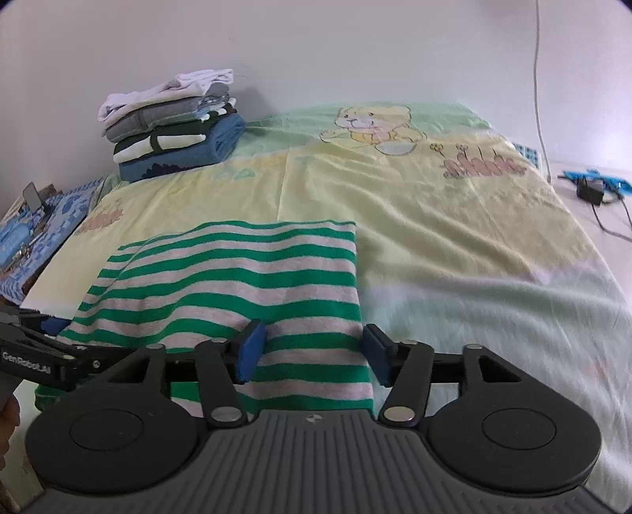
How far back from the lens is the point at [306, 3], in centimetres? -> The camera is 44.6 centimetres from the point at [306, 3].
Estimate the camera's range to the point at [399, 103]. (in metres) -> That's 0.566 metres.
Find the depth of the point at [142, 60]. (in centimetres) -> Looks like 51.4 centimetres.
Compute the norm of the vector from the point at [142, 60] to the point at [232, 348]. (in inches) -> Close to 30.4 inches.
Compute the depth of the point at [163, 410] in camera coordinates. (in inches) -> Its depth is about 2.0 inches.
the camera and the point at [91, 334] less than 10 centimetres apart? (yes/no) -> No.
